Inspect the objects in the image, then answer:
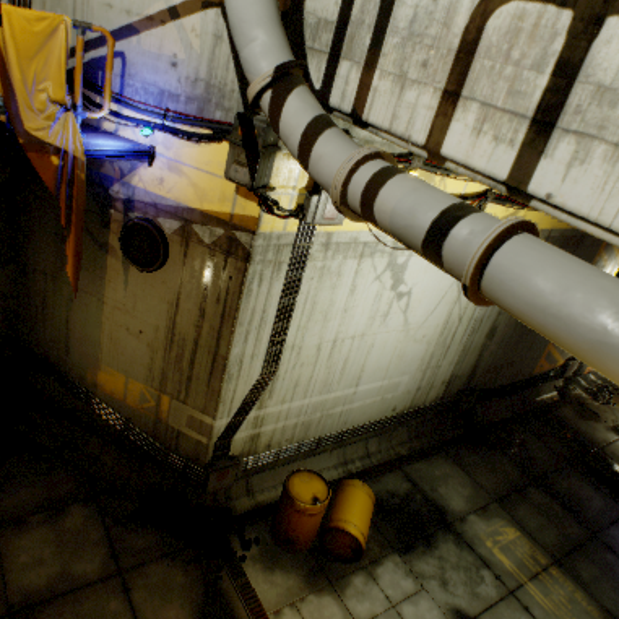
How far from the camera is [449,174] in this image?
8.29 m

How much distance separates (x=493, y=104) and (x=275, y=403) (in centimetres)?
643

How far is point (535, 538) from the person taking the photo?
1088 cm

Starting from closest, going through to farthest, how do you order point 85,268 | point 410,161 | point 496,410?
1. point 410,161
2. point 85,268
3. point 496,410

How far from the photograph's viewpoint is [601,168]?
325 cm

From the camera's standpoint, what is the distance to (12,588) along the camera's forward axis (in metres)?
7.49

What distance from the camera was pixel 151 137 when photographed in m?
6.86

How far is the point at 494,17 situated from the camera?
12.1 ft

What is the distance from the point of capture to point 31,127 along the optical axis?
601cm

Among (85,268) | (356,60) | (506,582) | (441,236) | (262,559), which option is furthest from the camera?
(506,582)

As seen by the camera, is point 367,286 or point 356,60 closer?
point 356,60

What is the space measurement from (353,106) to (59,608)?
772cm

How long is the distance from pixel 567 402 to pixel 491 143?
554 inches

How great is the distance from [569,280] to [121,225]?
6411 mm

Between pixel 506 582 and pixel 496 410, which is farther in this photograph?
pixel 496 410

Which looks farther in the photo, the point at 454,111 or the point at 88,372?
the point at 88,372

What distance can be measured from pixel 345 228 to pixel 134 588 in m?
6.24

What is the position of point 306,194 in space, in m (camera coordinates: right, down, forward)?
(-0.05, -1.57, 6.94)

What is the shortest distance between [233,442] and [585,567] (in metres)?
7.37

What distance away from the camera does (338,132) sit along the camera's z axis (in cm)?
460

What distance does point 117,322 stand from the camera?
8385 mm

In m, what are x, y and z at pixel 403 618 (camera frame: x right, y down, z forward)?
(1.49, 4.92, 8.69)

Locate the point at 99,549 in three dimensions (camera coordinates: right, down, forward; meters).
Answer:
(-3.30, 3.75, 8.29)
